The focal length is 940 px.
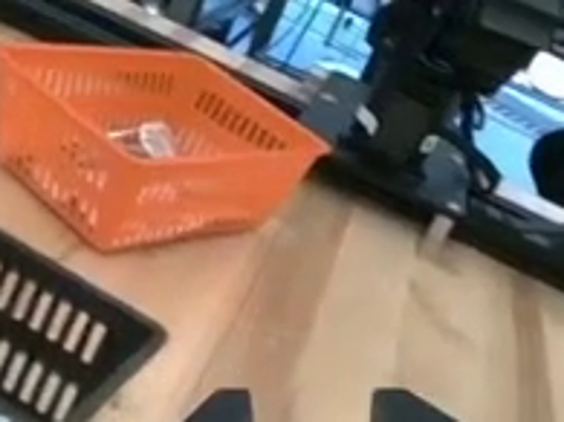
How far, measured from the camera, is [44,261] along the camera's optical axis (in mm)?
310

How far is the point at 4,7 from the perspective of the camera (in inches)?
26.17

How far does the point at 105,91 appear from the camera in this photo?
530mm

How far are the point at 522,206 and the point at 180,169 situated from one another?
363 mm

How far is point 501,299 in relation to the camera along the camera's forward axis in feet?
1.949

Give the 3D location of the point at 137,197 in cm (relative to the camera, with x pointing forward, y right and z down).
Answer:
(42.8, -6.7, -0.6)

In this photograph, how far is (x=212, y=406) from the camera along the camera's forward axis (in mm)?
100

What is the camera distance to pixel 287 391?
40.5 cm

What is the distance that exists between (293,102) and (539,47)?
20.1 centimetres

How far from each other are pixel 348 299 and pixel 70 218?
0.511 feet

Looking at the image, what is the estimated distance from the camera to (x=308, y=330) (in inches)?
18.06

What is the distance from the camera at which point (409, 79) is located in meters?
0.624

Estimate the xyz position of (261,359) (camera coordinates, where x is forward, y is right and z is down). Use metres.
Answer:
(0.418, -0.010, 0.067)

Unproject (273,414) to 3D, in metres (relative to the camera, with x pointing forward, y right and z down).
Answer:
(0.386, -0.004, 0.085)

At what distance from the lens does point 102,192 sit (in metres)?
0.426

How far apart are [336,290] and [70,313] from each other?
8.94 inches
